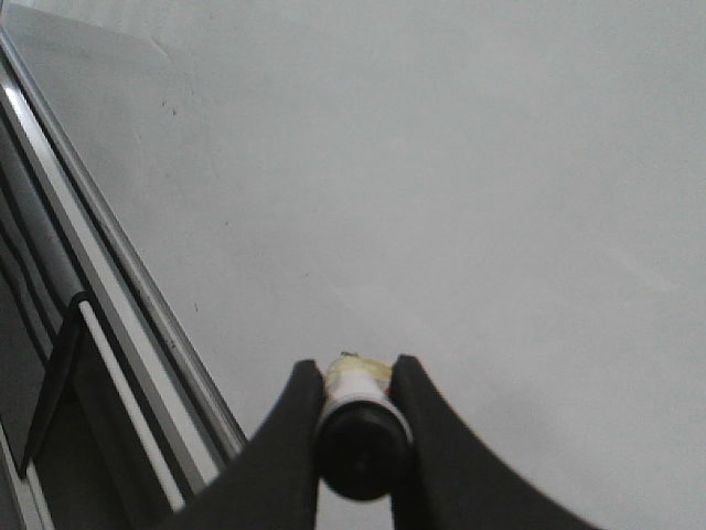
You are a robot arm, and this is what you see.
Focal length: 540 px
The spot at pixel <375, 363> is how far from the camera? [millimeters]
125mm
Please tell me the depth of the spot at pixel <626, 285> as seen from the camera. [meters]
0.190m
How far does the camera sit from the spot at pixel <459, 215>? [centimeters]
23.4cm
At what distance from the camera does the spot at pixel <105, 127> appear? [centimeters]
47.5cm
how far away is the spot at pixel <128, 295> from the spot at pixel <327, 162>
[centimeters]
26.9cm
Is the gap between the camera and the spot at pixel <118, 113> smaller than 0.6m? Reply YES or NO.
YES
